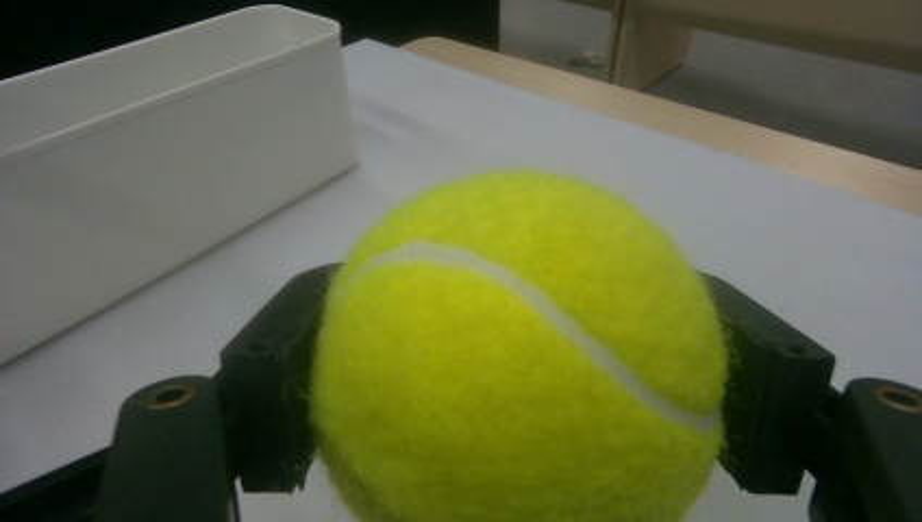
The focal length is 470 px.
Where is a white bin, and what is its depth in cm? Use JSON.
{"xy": [175, 133], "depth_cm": 23.7}
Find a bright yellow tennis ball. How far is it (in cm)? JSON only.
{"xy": [516, 388], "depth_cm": 5.1}
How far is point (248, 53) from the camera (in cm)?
33.5
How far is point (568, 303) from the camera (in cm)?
5.2
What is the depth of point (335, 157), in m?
0.321
